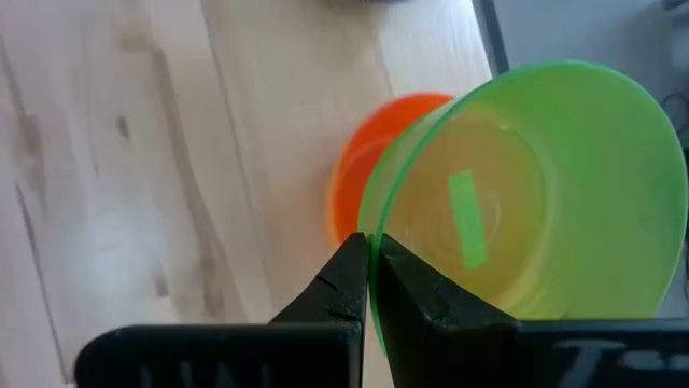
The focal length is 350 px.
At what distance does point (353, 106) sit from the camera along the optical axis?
21.9 centimetres

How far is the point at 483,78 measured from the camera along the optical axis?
260mm

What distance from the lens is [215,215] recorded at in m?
0.326

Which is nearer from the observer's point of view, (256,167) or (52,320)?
(256,167)

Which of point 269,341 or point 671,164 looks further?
point 671,164

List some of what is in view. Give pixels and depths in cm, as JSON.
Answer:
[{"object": "bowl", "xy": [439, 221], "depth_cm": 14.5}]

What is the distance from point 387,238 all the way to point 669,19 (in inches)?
107.77

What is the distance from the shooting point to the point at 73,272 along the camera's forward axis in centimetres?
28.6

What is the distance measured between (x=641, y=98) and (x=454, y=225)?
3.31 inches

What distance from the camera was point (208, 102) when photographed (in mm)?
332

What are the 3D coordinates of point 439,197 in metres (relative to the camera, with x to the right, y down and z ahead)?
(0.040, 0.001, 0.142)

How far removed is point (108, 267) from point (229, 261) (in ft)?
0.321

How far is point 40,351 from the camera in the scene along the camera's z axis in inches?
10.78

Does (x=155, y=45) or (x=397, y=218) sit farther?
(x=155, y=45)

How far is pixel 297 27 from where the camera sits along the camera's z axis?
211mm

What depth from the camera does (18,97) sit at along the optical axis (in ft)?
0.929

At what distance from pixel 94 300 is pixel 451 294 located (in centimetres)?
32.2

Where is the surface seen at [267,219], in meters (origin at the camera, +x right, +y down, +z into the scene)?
(-0.041, 0.013, 0.197)
